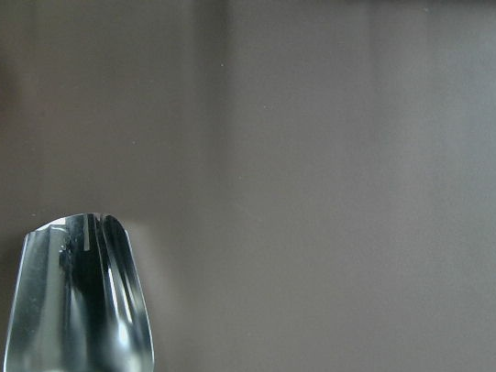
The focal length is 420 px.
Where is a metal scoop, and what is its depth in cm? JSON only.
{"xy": [78, 331], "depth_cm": 28.1}
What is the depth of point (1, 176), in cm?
30.0
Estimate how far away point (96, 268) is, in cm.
28.6
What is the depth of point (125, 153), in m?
0.300
